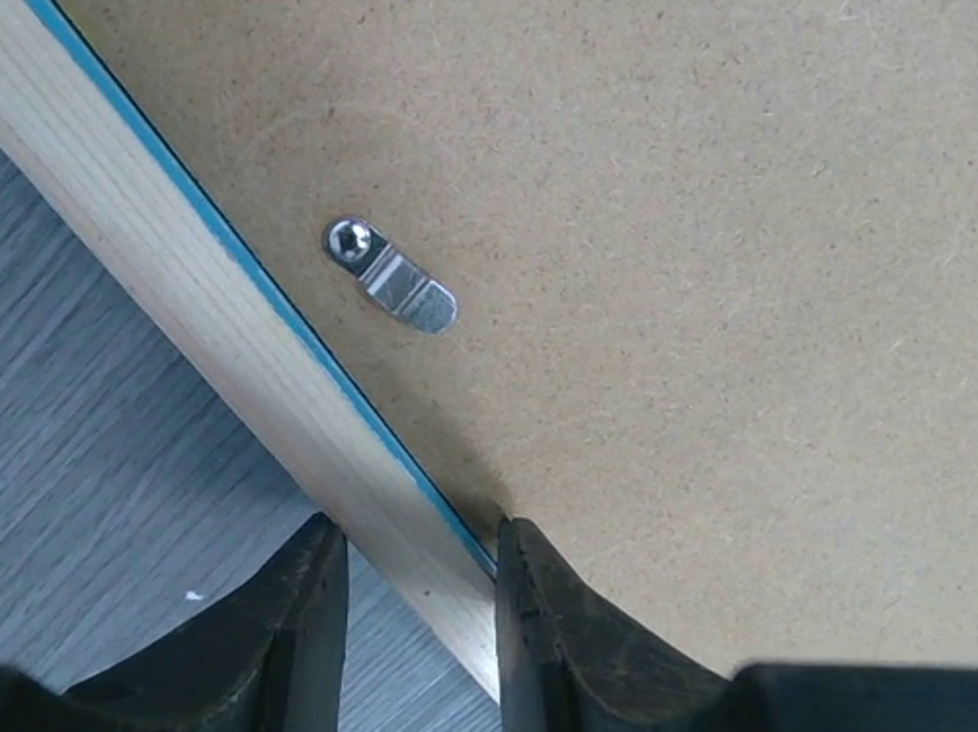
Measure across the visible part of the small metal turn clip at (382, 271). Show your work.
True size ~ 2.4 cm
Edge pixels: (331, 227), (446, 326)
Size in pixels = sqrt((446 - 331)**2 + (326 - 227)**2) = 152 px
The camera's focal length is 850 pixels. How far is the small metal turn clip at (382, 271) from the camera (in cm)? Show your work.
Depth = focal length * true size / size in pixels = 850 * 2.4 / 152 = 13.4 cm
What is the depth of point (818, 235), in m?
0.139
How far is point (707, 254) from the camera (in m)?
0.138
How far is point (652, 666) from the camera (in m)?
0.081
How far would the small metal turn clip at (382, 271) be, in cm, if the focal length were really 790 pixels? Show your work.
Depth = focal length * true size / size in pixels = 790 * 2.4 / 152 = 12.5 cm
